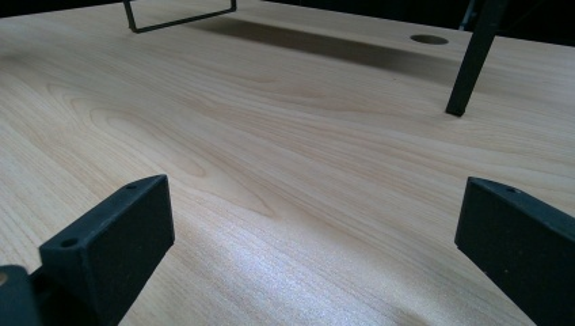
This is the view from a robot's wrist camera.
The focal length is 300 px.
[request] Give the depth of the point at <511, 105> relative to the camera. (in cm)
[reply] 31 cm
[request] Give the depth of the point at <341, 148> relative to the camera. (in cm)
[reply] 24 cm
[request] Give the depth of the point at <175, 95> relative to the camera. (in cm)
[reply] 32 cm
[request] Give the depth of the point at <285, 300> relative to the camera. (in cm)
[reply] 14 cm
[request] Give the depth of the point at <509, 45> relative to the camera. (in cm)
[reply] 49 cm
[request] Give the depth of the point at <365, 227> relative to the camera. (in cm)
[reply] 18 cm
